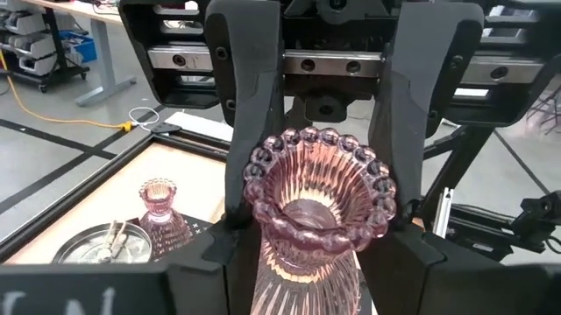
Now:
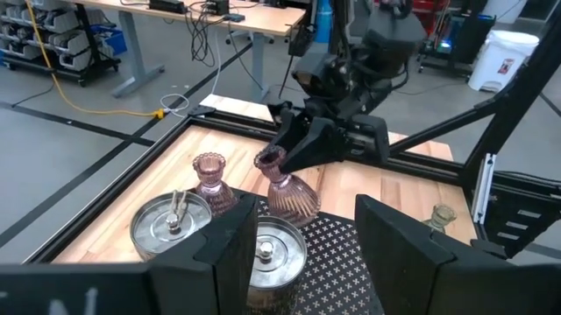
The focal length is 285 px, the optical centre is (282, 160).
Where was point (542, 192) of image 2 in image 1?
[494, 226]
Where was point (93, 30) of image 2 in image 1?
[61, 35]
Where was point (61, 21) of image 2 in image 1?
[26, 23]
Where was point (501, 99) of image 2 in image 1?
[458, 137]
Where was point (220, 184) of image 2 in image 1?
[170, 212]
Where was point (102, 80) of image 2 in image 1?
[66, 88]
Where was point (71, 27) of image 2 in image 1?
[36, 30]
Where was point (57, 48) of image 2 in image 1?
[17, 50]
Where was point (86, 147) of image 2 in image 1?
[38, 157]
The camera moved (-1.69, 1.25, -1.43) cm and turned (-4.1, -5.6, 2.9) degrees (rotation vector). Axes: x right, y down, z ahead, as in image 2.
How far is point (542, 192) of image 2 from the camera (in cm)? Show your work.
Same point in image 1: (494, 226)
Lens distortion: small
Corrected for the turn = (494, 226) rotated by (4.1, 5.6, -2.9) degrees = (540, 197)
Disparity in y = 197 - 192 = 5 px, too small to triangulate
Depth by eye ~ 68.8 cm
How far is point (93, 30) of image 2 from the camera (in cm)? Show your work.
Same point in image 1: (61, 35)
Lens distortion: small
Corrected for the turn = (61, 35) rotated by (4.1, 5.6, -2.9) degrees = (90, 30)
Disparity in x = 90 - 93 = -3 px, too small to triangulate
Depth by eye ~ 323.3 cm
